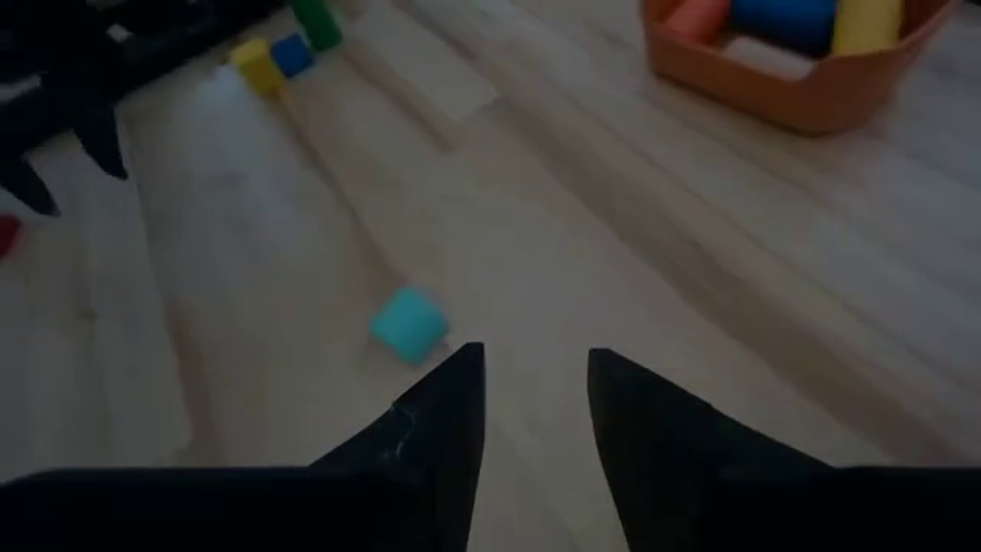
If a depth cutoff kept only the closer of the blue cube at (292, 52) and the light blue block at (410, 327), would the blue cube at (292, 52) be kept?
no

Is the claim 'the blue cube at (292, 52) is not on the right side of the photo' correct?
yes

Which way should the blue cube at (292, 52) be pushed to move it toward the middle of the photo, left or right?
right

